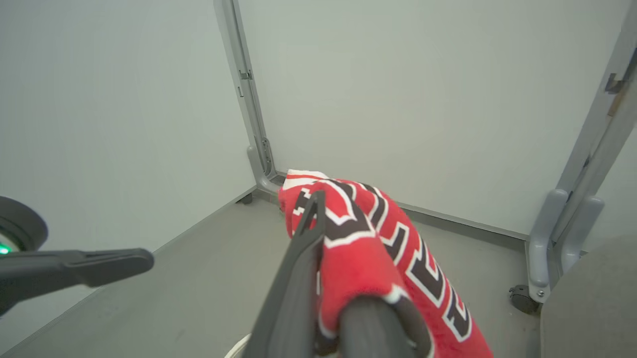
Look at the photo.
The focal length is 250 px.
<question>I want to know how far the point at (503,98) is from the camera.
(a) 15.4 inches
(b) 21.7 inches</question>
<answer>b</answer>
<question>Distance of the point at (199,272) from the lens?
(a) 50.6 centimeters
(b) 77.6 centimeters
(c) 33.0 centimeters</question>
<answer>b</answer>
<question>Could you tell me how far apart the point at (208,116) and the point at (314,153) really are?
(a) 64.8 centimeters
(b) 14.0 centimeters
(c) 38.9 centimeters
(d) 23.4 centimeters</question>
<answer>c</answer>
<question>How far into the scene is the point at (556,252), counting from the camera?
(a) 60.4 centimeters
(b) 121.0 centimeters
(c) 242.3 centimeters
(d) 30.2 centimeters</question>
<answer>a</answer>
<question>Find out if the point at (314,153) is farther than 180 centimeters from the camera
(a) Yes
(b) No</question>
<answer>b</answer>
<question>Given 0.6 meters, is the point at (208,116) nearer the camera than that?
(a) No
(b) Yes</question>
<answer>a</answer>
